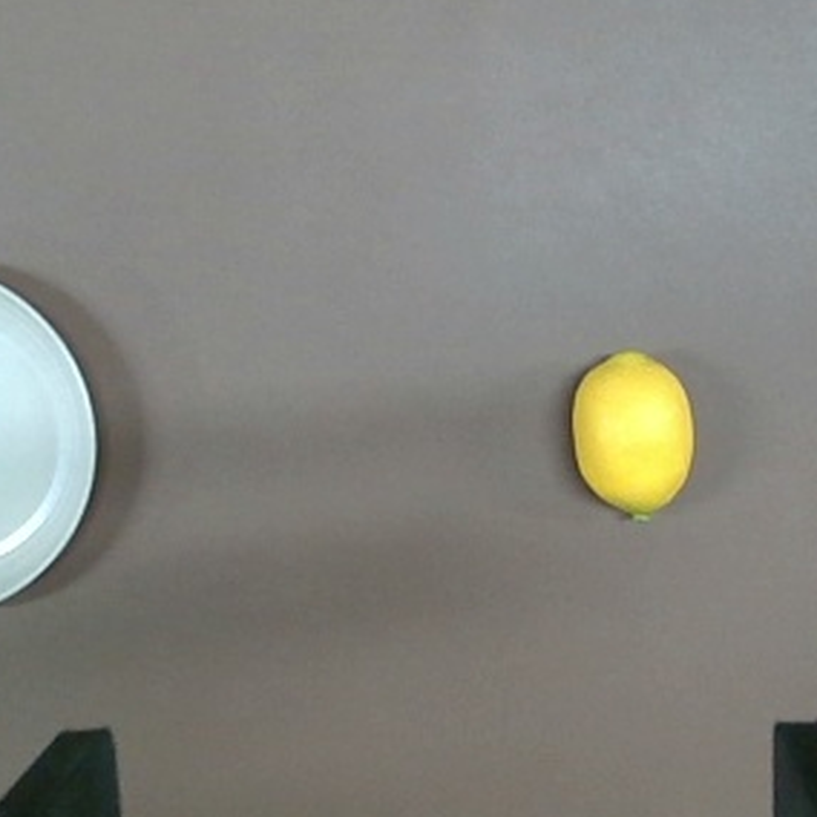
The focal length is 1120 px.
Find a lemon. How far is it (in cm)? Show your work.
Position in the image: (634, 418)
Endpoints: (632, 352), (632, 513)
Apparent size = 513 − 352 = 161 px
Actual size ≈ 8.5 cm
Depth = focal length × actual size ÷ apparent size = 1120 × 8.5 ÷ 161 = 59.1 cm
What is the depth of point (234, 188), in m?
0.619
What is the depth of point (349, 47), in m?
0.615
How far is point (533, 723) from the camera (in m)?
0.640
